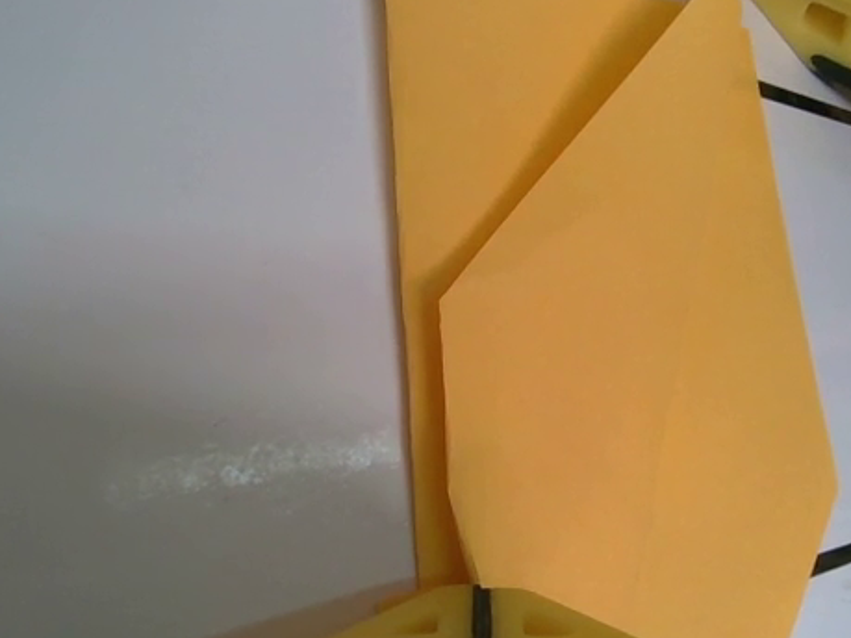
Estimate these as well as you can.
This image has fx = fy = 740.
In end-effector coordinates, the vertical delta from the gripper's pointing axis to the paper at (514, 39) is 2.6 in up.
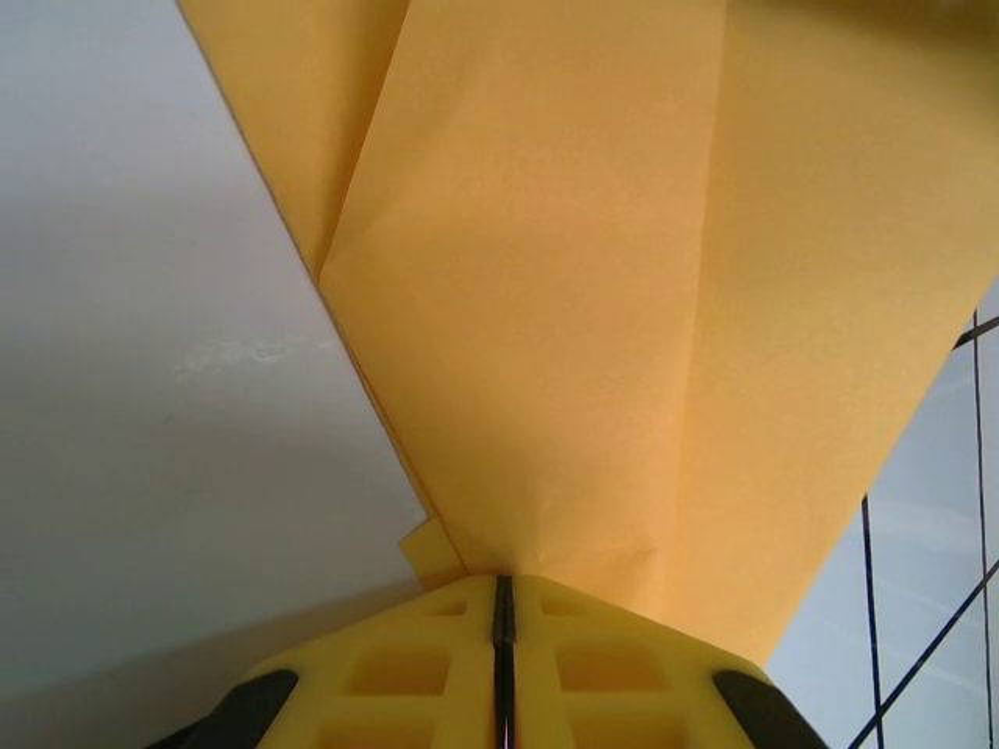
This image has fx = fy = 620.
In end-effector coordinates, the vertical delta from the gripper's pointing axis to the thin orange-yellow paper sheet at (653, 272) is 1.8 in up.
